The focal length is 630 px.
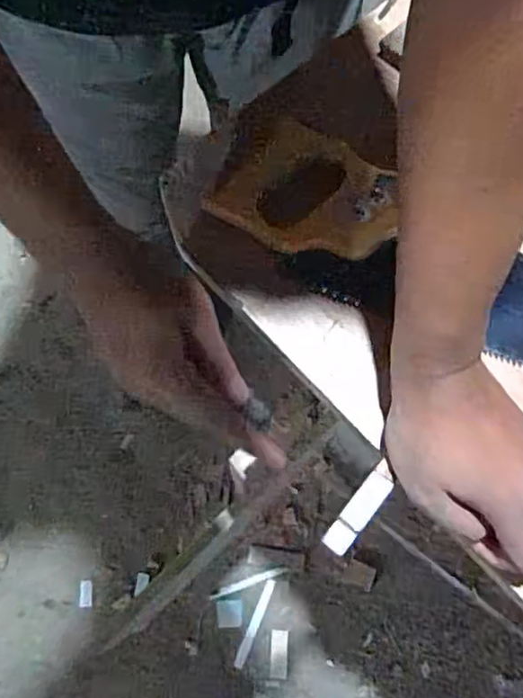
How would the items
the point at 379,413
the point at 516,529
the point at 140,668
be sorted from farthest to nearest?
1. the point at 140,668
2. the point at 379,413
3. the point at 516,529

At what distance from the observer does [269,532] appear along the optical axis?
1.091m

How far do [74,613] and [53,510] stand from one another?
6.82 inches

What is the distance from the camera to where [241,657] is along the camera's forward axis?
1040 millimetres

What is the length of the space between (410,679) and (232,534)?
359 millimetres

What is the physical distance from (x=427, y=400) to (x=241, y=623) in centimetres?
81.5

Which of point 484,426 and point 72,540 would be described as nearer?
point 484,426

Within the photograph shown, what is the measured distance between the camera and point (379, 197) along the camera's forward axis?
0.440m

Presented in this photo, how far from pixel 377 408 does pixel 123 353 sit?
853mm

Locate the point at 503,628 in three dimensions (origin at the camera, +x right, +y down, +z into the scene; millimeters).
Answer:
(384, 443, 1036)

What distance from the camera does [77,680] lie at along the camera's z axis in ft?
3.329

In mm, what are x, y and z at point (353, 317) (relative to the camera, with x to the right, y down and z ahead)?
(63, -22, 434)

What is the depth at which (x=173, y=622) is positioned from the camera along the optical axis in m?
1.056

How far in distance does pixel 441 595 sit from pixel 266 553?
0.964 feet

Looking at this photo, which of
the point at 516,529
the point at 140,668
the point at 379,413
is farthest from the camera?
the point at 140,668

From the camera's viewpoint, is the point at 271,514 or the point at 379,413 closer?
the point at 379,413

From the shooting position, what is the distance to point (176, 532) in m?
1.096

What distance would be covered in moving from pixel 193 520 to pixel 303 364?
2.447ft

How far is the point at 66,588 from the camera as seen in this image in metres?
1.066

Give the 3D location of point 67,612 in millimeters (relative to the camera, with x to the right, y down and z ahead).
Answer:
(-320, 432, 1052)

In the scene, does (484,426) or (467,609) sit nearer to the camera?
(484,426)

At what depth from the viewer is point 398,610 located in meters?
1.067

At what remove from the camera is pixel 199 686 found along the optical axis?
1034mm
